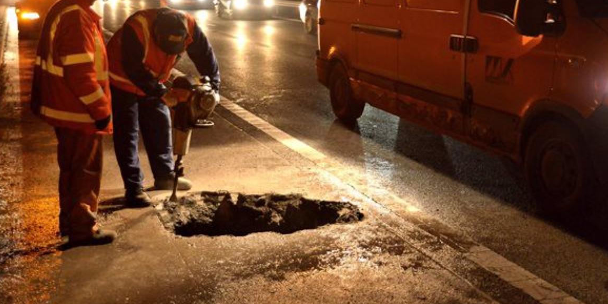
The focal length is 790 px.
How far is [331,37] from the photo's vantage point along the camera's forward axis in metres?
9.63

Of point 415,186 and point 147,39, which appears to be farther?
point 415,186

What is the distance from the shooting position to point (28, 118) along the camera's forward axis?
9.54 m

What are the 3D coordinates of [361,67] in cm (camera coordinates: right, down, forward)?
(64, -95, 890)

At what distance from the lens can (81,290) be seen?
436cm

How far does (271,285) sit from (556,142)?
2.65 m

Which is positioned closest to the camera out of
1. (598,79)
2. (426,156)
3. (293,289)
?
(293,289)

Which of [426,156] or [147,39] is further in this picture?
[426,156]

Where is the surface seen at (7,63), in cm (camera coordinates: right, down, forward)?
(-594, -178, 1592)

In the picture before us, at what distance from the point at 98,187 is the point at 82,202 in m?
0.15

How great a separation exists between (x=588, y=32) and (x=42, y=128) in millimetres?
6051

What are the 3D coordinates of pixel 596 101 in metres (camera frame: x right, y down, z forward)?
(1.98, -0.34, 5.38)

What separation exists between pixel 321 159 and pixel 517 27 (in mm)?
2446

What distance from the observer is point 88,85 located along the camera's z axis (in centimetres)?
474

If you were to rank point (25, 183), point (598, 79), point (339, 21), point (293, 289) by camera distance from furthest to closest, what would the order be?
point (339, 21) > point (25, 183) > point (598, 79) > point (293, 289)

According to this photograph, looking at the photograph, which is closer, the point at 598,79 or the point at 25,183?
the point at 598,79

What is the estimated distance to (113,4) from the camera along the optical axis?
45700mm

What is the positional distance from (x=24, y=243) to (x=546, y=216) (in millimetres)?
3733

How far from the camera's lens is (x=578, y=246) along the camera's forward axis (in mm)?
5334

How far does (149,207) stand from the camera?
583cm

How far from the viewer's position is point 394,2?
7993 millimetres

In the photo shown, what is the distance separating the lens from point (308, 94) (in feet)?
38.5

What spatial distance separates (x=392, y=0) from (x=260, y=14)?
2198cm
